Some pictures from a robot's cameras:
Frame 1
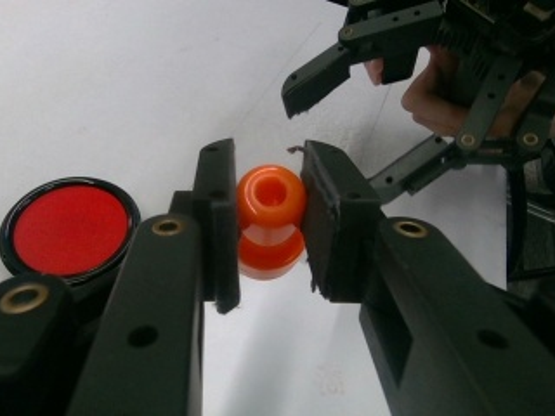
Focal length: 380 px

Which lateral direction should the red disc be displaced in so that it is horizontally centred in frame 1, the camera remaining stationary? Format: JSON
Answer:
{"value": "right"}
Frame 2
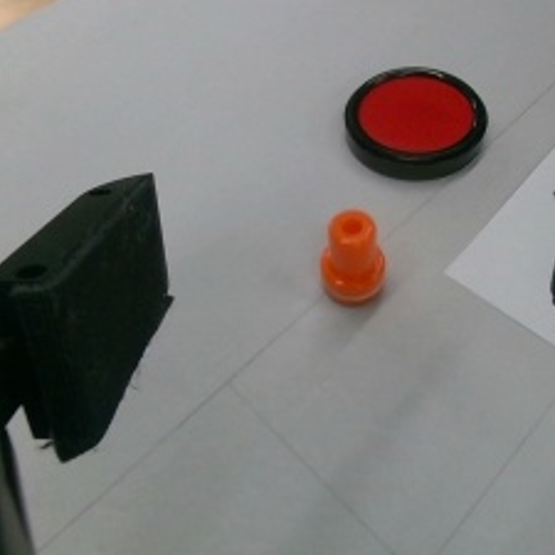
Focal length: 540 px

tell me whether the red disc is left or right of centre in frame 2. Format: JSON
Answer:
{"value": "right"}
